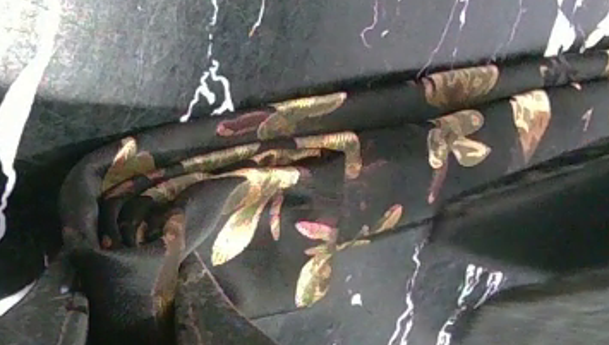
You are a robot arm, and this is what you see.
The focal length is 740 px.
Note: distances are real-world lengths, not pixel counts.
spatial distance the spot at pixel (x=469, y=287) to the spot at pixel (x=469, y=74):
0.11 m
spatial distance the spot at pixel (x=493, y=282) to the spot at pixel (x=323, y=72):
0.17 m
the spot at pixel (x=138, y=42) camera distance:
0.14 m
